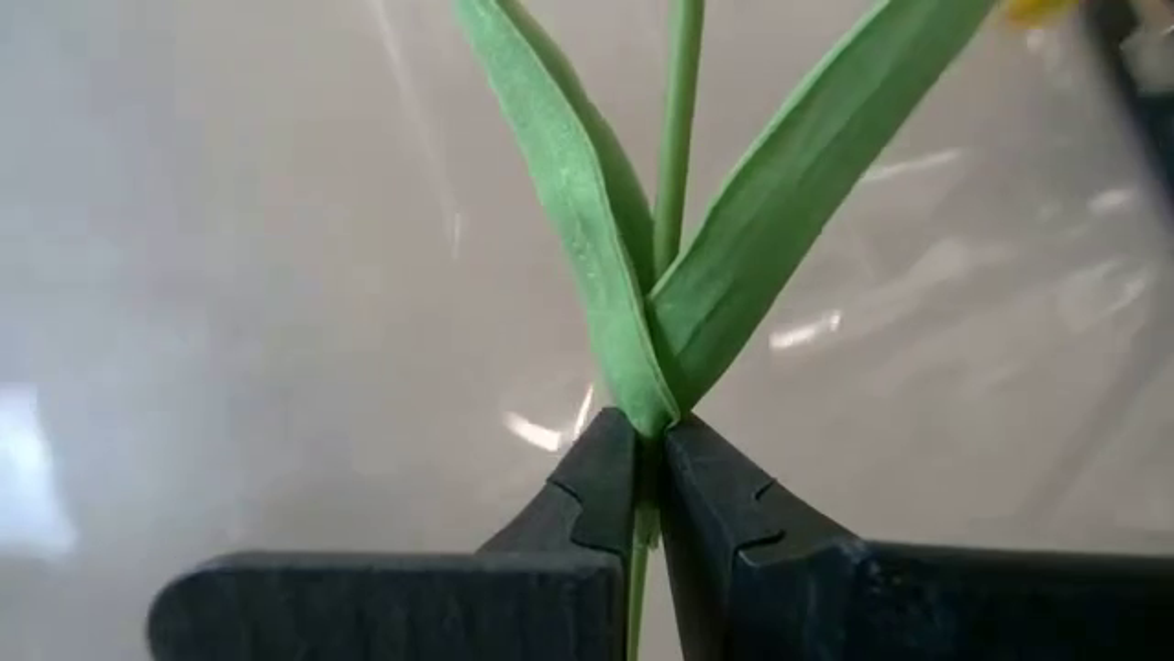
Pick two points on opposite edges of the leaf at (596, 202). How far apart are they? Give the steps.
True size ≈ 1.6 cm
Edge pixels: (553, 220), (638, 186)
Size in the image = √((638 - 553)² + (220 - 186)²) = 92 px
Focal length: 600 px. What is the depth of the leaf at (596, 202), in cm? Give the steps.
Depth = focal length × true size / size in the image = 600 × 1.6 / 92 = 10.4 cm
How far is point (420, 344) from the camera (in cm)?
19.9
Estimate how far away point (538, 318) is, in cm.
22.0
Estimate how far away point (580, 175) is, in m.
0.102
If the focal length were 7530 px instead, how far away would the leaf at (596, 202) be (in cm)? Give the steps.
Depth = focal length × true size / size in the image = 7530 × 1.6 / 92 = 131.0 cm
